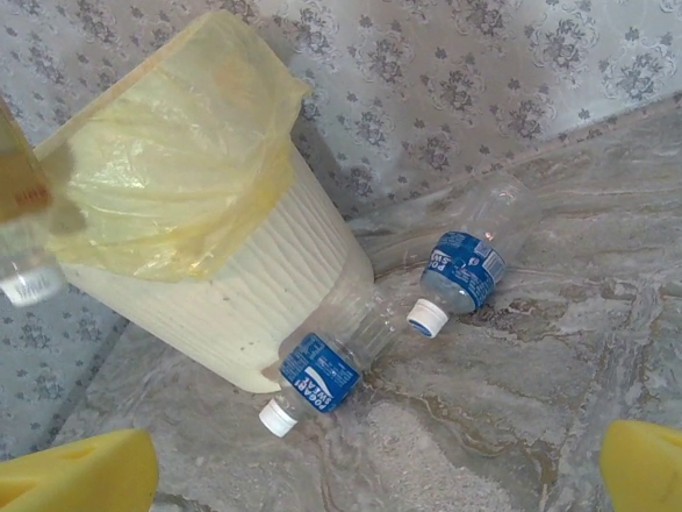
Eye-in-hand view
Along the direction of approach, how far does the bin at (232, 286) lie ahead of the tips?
Approximately 27.0 cm.
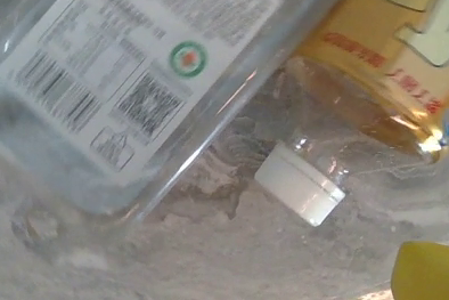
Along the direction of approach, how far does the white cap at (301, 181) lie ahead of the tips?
Approximately 6.1 cm.
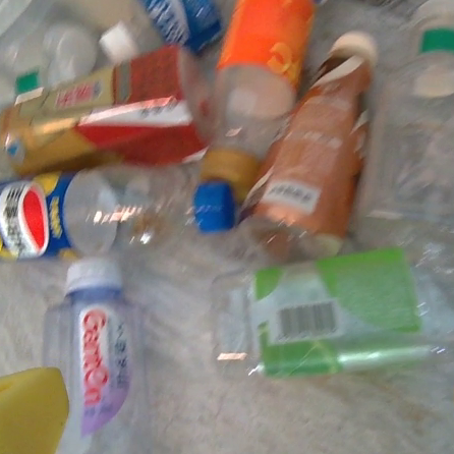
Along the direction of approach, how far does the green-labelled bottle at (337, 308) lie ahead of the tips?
Approximately 7.8 cm.
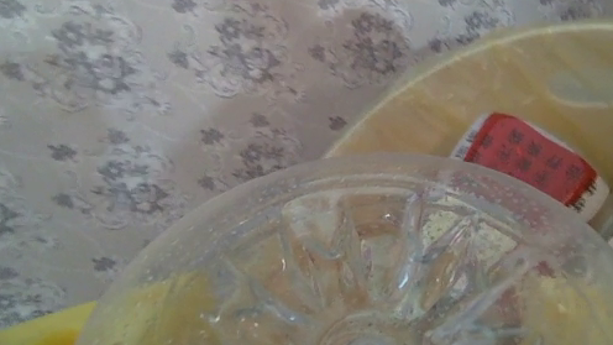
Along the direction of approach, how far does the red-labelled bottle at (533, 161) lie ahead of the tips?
Approximately 11.2 cm.
